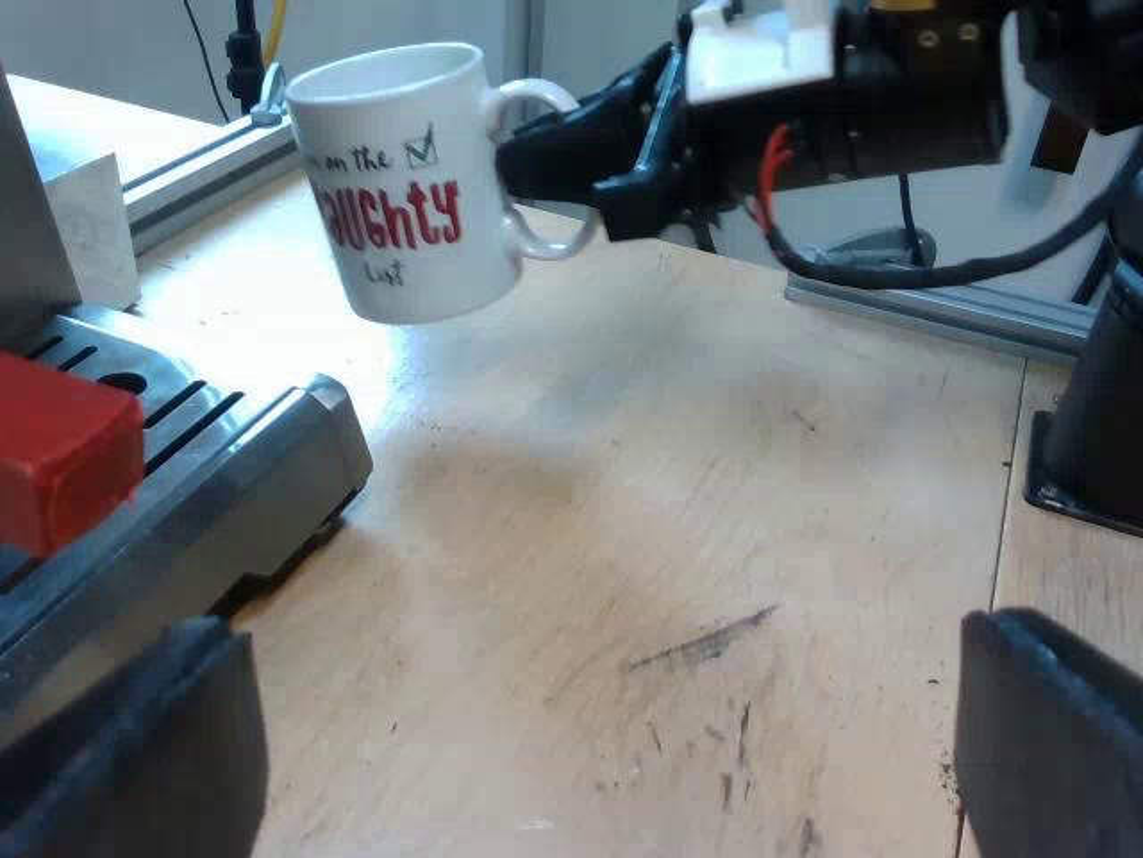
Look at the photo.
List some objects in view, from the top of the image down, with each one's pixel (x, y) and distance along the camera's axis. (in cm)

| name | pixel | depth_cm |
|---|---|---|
| red block | [72, 451] | 14.2 |
| silver espresso machine | [238, 483] | 35.9 |

